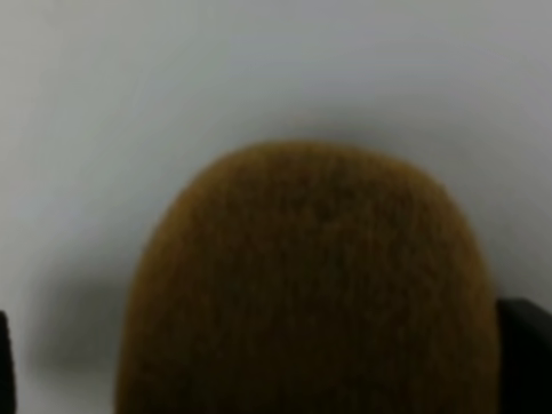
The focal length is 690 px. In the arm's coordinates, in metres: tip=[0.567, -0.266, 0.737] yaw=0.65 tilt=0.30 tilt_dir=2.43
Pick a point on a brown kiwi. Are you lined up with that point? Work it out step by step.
Brown kiwi: pixel (309, 287)
Spot straight below the gripper: (254, 345)
Error right in the image ≈ 0.008 m
Error up in the image ≈ 0.019 m
Image right, in the arm's axes = (cos(yaw), sin(yaw)) = (cos(0.65), sin(0.65)) = (0.796, 0.605)
Image up, in the arm's axes = (-sin(yaw), cos(yaw)) = (-0.605, 0.796)
Move = error right × image right + error up × image up = 0.008 × (0.796, 0.605) + 0.019 × (-0.605, 0.796) = (-0.005, 0.020) m
Goal = tip + move = (0.567, -0.266) + (-0.005, 0.020) = (0.562, -0.246) m
Distance to move = √((-0.005)² + 0.020²) = 0.021 m
Lined up (within 0.02 m)? 0.021 ≥ 0.02, so no
